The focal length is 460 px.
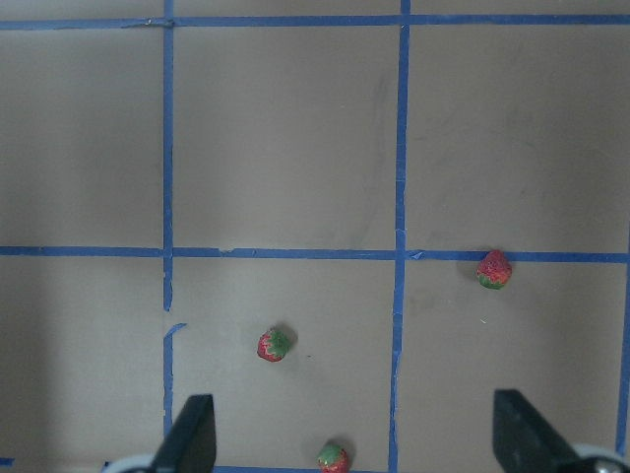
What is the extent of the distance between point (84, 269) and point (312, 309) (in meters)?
0.246

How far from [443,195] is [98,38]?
15.24 inches

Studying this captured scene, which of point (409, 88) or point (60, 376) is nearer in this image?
point (409, 88)

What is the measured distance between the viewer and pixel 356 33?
456 millimetres

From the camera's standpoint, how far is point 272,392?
486 millimetres

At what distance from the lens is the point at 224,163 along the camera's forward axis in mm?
471

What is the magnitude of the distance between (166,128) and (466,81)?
12.07 inches

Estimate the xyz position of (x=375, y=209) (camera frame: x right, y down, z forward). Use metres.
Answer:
(0.060, -0.029, 0.468)

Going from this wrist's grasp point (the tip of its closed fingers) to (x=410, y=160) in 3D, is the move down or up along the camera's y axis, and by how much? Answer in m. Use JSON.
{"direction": "up", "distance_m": 0.137}

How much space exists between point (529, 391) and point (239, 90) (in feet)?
1.413

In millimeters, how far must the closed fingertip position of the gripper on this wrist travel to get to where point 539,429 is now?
63

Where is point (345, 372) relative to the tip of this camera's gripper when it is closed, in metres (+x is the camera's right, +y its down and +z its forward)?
(0.018, 0.084, 0.321)

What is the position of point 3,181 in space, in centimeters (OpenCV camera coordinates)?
(-33.2, -6.0, 48.2)

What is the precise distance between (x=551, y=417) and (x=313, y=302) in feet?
0.905

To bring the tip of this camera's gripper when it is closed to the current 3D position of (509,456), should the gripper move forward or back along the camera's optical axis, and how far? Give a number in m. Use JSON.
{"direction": "back", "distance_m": 0.026}

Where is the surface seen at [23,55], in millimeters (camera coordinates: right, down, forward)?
(-305, -189, 472)

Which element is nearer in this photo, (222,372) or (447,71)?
(447,71)

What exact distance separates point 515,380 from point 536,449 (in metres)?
0.399

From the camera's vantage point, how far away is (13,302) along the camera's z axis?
49.1 cm

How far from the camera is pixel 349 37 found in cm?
45.7

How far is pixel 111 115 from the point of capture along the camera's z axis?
18.59 inches

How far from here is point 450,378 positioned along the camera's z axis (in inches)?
18.77

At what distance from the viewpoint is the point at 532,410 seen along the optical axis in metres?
0.129

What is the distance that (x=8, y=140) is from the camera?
0.479 metres
